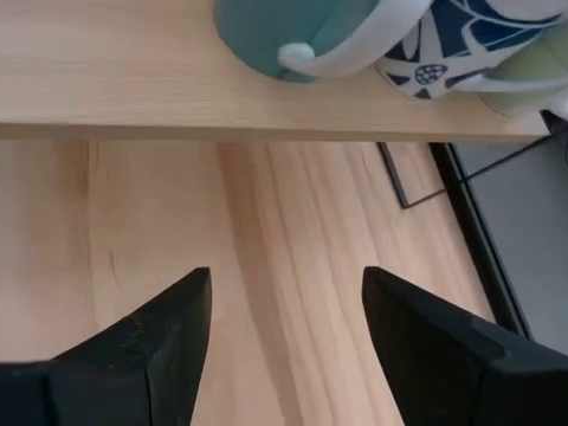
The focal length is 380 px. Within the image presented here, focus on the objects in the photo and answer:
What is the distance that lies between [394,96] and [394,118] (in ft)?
0.059

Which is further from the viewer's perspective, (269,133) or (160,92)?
(269,133)

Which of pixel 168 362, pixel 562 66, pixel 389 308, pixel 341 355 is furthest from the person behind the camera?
pixel 341 355

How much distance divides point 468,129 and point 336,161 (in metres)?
0.153

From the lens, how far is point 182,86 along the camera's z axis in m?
0.179

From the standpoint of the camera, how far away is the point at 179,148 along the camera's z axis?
0.327 metres

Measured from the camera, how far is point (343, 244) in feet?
1.212

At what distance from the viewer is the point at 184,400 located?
0.077 meters

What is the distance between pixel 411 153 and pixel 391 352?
40.5cm

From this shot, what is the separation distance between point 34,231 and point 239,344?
169 millimetres

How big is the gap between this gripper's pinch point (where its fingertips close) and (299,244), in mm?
238

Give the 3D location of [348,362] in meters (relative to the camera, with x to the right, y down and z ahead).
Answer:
(0.054, 0.127, 0.328)

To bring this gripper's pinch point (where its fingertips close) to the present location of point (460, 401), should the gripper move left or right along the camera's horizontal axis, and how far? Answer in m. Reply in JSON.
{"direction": "right", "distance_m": 0.027}

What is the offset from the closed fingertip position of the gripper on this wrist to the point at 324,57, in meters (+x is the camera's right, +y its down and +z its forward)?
(0.014, -0.080, 0.043)

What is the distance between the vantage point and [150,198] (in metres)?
0.301

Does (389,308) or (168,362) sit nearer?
(168,362)

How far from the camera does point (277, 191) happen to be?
1.170 ft

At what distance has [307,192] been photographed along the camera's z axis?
0.372 m

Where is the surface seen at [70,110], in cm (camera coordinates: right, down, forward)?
(-8.7, -4.2, 14.9)

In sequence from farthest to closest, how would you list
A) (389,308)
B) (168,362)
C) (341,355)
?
(341,355) > (389,308) > (168,362)

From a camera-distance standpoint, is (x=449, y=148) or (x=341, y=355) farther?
(x=449, y=148)

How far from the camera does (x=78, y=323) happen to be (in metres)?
0.247

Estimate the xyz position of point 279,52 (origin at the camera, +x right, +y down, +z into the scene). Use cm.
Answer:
(-0.2, -7.8, 18.7)

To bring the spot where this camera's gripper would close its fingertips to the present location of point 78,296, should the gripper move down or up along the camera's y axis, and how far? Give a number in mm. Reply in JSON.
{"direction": "down", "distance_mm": 39}

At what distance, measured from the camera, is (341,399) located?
12.36 inches

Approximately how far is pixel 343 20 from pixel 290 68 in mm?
35

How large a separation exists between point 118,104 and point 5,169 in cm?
16.4
